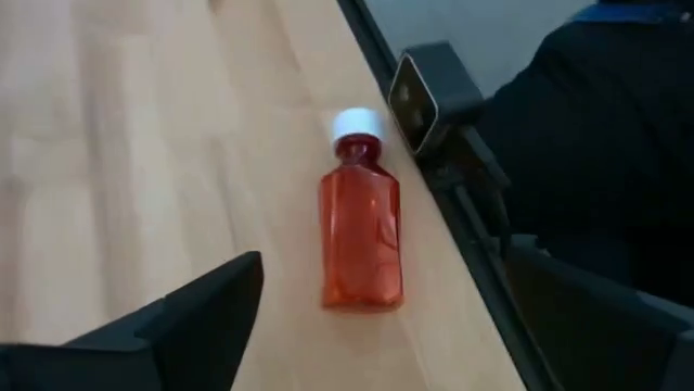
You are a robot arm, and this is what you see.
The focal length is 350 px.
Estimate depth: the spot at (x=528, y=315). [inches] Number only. 3.8
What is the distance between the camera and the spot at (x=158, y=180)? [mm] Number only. 204
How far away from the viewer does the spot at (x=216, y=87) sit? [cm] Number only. 23.3
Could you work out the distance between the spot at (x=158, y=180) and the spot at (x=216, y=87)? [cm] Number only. 7.3
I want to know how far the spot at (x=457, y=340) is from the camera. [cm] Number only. 17.6
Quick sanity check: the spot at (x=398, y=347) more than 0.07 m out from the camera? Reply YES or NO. YES.
